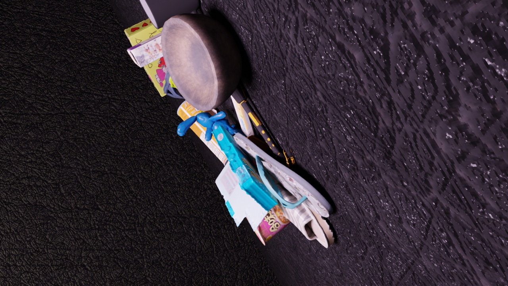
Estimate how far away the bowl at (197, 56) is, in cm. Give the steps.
Opposite edges: (202, 14), (203, 111)
Real size across the view ≈ 16.4 cm
Size in pixels = √((203 − 202)² + (111 − 14)²) = 97 px
Focal length ≈ 360 px
Distance = focal length × real size / size in pixels = 360 × 16.4 / 97 = 60.9 cm
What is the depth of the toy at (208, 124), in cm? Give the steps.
Opposite edges: (177, 129), (239, 131)
Real size across the view ≈ 15.8 cm
Size in pixels = √((239 − 177)² + (131 − 129)²) = 62 px
Distance = focal length × real size / size in pixels = 360 × 15.8 / 62 = 91.7 cm
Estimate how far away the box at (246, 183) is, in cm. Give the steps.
Opposite edges: (212, 131), (268, 211)
Real size across the view ≈ 21.2 cm
Size in pixels = √((268 − 212)² + (211 − 131)²) = 98 px
Distance = focal length × real size / size in pixels = 360 × 21.2 / 98 = 77.9 cm
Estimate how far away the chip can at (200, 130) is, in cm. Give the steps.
Opposite edges: (177, 108), (227, 161)
Real size across the view ≈ 21.2 cm
Size in pixels = √((227 − 177)² + (161 − 108)²) = 73 px
Distance = focal length × real size / size in pixels = 360 × 21.2 / 73 = 104.5 cm
